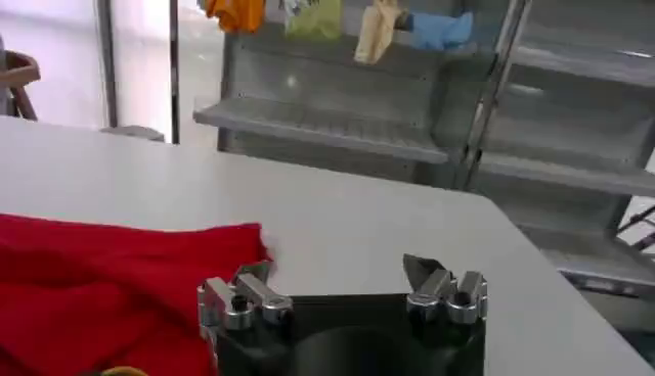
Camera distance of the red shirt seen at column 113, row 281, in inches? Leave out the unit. 11.6
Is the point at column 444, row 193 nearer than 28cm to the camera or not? no
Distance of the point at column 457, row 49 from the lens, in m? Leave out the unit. 1.040
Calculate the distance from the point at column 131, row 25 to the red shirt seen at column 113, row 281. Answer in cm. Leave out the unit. 179.6
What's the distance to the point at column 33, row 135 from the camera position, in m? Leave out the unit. 0.596
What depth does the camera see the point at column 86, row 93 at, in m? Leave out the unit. 1.803
